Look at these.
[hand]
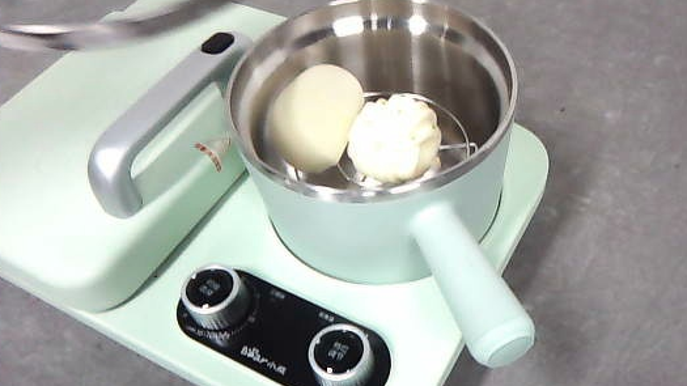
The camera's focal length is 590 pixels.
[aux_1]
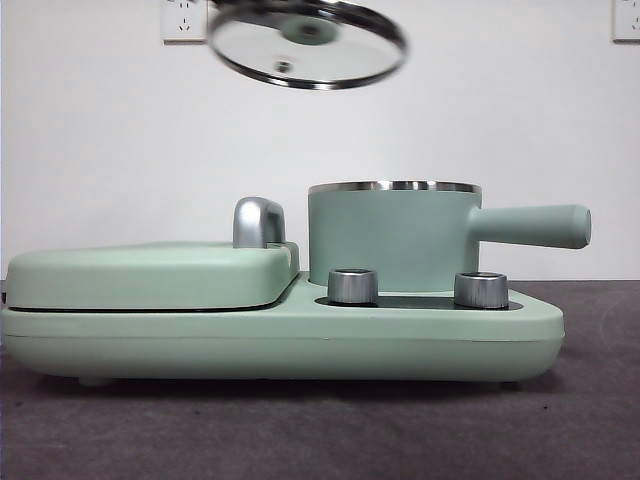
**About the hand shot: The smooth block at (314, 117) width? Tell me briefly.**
Something like 6.4 cm.

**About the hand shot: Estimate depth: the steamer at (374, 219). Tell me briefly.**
Estimated at 29.5 cm.

